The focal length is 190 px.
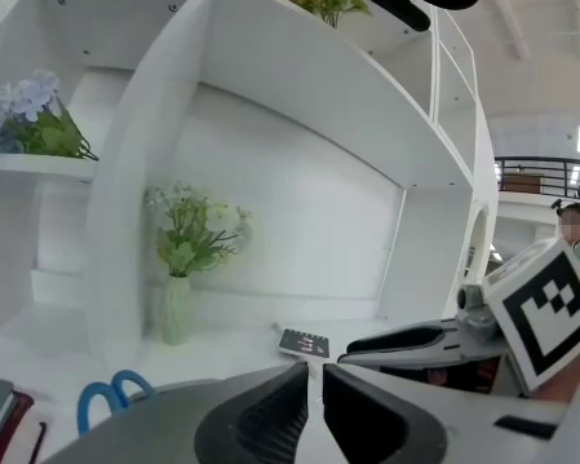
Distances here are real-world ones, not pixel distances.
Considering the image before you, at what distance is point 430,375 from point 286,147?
1.590ft

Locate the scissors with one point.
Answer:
(113, 397)

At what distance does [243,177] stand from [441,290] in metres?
0.603

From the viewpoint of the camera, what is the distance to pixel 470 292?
10.9cm

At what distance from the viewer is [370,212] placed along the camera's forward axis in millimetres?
589

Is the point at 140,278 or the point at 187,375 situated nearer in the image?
the point at 187,375

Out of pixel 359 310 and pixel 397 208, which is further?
pixel 397 208

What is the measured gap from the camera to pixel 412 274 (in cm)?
54.3

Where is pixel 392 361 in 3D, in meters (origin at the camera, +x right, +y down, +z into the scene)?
(0.069, 0.088, 0.103)

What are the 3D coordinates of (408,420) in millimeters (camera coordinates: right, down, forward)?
(36, 58, 36)

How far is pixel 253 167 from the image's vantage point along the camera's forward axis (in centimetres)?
43.4

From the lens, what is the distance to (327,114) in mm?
396

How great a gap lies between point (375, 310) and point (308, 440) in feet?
1.805

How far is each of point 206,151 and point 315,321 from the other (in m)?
0.490

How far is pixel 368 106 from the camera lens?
1.075ft

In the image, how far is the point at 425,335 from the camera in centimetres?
13.3

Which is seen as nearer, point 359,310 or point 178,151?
point 178,151

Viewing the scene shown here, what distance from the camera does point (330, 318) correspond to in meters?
0.529
